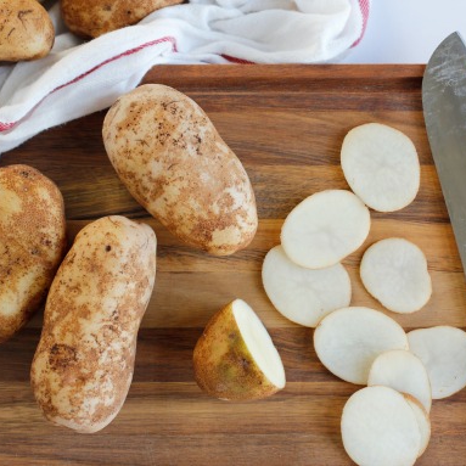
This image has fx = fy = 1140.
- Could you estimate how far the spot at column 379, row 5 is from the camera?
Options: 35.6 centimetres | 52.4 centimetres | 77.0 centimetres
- 77.0 centimetres
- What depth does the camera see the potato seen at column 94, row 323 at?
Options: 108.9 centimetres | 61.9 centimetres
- 61.9 centimetres
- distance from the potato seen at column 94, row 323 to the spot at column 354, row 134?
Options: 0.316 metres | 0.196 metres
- 0.196 metres
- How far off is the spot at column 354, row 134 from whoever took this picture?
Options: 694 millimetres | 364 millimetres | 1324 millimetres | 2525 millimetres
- 694 millimetres
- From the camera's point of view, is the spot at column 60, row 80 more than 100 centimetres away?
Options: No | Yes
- No
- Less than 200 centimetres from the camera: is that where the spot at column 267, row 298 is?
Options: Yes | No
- Yes
